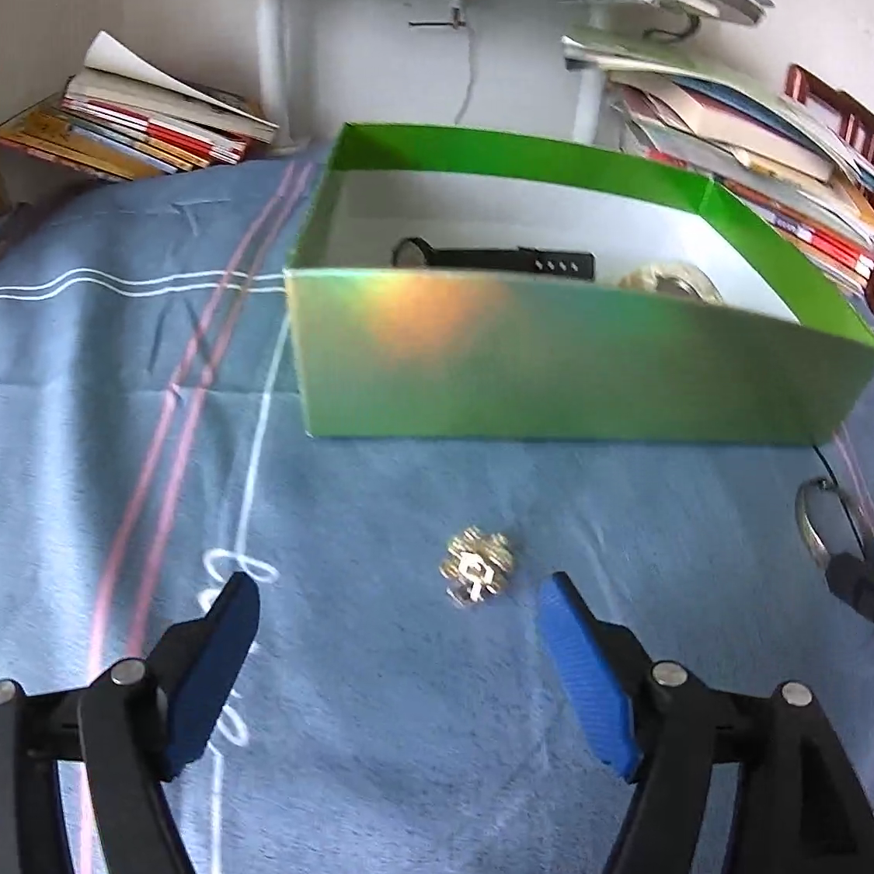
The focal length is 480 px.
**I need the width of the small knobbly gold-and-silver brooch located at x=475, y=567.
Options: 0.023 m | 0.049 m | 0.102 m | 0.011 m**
0.023 m

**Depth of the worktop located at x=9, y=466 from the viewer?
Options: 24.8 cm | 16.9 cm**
16.9 cm

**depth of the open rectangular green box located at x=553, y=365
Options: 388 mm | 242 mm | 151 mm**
151 mm

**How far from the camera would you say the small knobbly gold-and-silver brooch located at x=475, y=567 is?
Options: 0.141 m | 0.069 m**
0.141 m

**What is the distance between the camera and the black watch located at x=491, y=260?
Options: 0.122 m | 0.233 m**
0.233 m

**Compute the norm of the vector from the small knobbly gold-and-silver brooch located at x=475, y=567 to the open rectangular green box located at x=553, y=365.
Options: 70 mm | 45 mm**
70 mm

